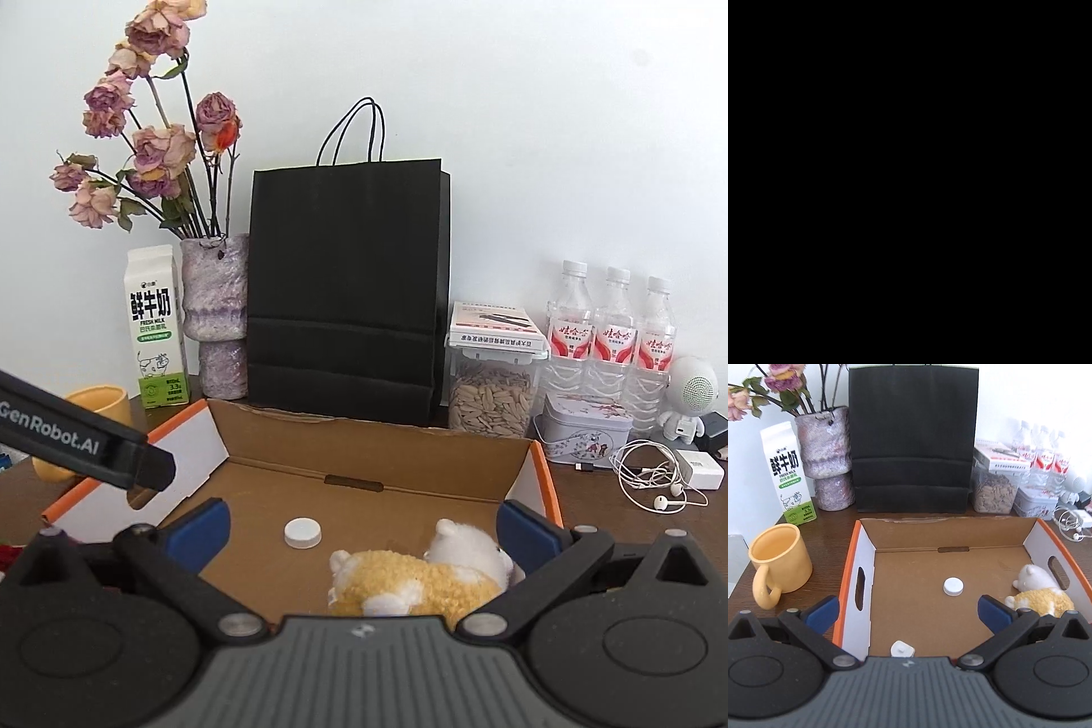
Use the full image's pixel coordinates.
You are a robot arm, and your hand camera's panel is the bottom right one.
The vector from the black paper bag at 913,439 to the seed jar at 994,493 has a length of 216 millimeters.
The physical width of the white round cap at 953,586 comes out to 32 millimeters.
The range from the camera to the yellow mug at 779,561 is 274 millimeters.
